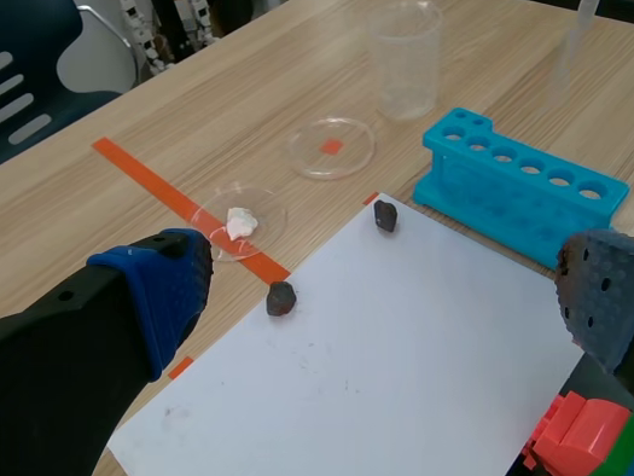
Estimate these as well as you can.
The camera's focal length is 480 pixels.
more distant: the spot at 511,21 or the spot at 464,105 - the spot at 511,21
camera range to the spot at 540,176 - 32.3cm
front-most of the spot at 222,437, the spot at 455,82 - the spot at 222,437
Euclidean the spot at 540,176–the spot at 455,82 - 25.2cm
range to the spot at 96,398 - 8.1cm
